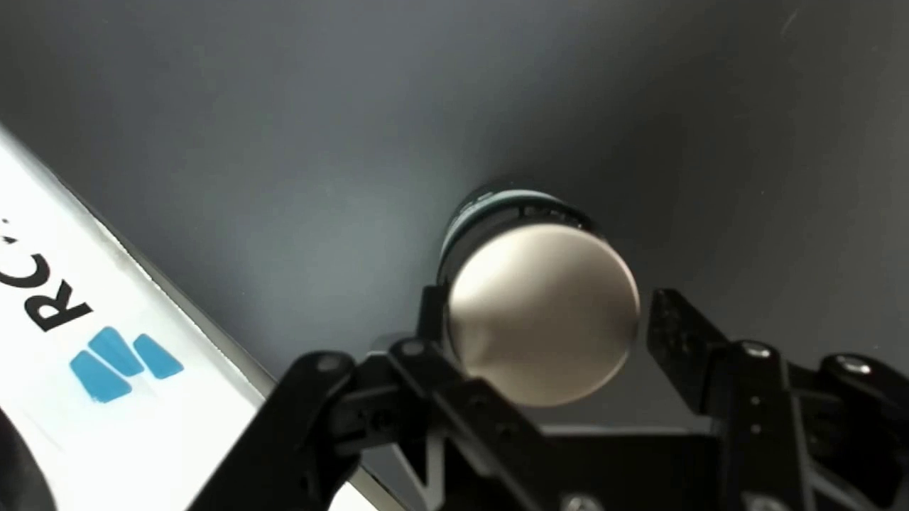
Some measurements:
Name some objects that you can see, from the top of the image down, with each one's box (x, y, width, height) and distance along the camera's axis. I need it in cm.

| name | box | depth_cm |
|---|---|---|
| white box | [0, 128, 273, 383] | 23.5 |
| bottle with beige cap | [437, 181, 203, 226] | 15.1 |

